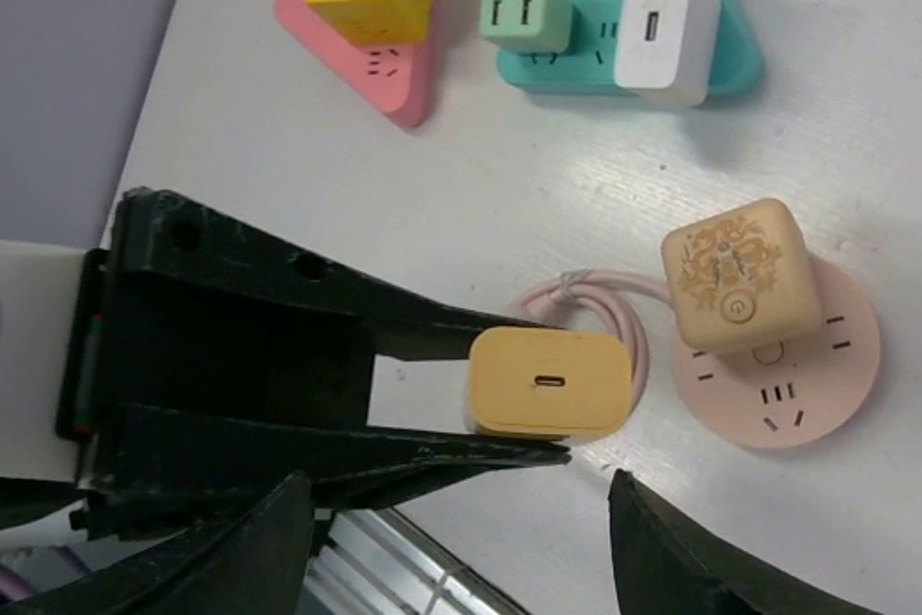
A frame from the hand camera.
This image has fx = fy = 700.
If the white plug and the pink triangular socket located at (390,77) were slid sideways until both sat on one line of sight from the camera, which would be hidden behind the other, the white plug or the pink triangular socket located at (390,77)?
the pink triangular socket
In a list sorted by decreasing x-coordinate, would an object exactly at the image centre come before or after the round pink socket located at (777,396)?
after
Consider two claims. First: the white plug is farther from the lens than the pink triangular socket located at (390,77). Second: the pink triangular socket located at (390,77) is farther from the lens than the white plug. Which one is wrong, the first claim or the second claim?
the first claim
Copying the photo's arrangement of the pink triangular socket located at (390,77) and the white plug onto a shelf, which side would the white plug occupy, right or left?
right
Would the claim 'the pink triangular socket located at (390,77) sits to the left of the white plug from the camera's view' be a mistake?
no
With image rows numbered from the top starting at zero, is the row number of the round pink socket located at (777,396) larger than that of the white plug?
yes
